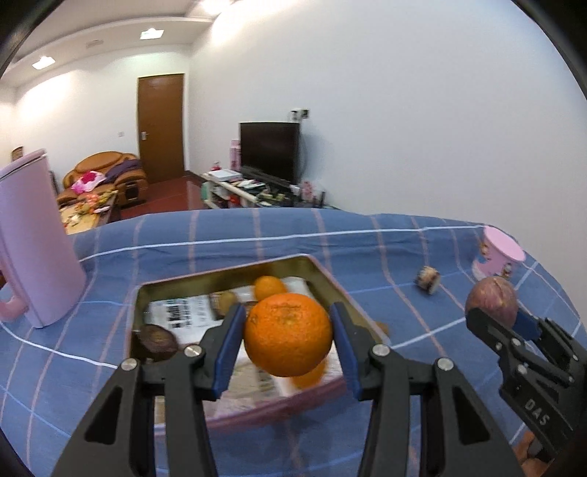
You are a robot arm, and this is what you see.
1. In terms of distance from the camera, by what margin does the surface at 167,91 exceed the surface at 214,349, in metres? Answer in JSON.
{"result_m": 2.73}
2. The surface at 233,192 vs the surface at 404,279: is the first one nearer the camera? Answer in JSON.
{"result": false}
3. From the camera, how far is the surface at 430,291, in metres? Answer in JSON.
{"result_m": 0.27}
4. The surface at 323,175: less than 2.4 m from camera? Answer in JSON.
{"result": true}
